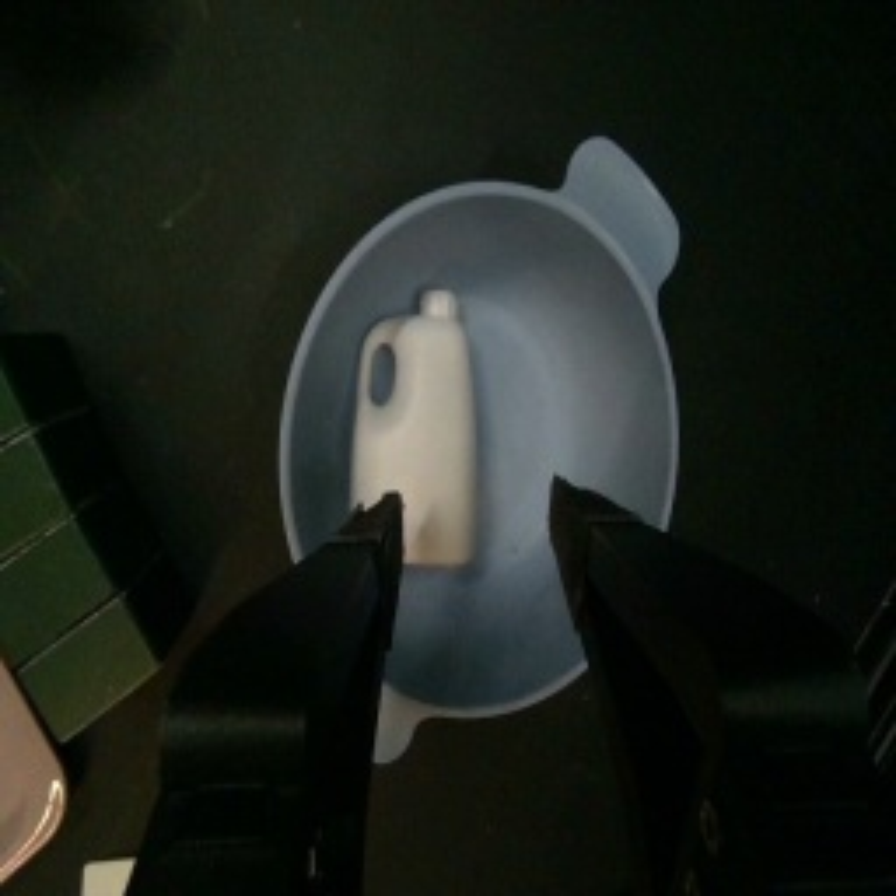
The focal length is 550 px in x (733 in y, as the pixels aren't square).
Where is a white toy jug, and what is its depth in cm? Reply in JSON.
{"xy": [421, 421], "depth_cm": 18.0}
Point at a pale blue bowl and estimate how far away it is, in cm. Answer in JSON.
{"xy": [488, 386], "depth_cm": 20.6}
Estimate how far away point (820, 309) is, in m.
0.234
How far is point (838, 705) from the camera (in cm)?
7.0
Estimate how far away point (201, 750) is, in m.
0.070
